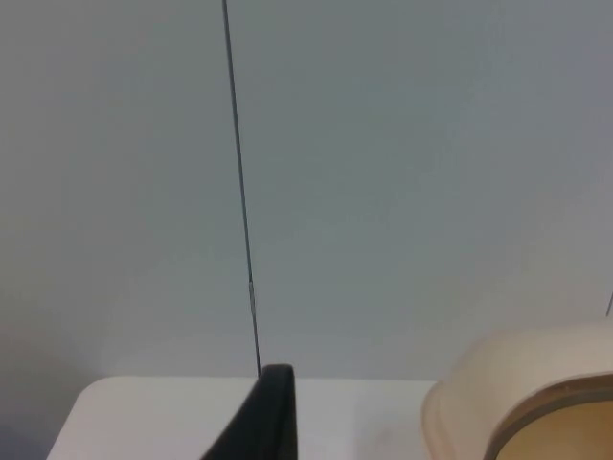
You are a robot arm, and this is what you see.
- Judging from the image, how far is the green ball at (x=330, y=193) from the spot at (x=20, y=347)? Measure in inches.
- I don't see the green ball anywhere in the frame.
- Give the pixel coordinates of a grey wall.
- (x=383, y=172)
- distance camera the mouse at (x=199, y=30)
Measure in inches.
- I can't tell, because I don't see any mouse.
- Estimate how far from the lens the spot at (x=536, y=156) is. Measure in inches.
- Roughly 21.4 inches
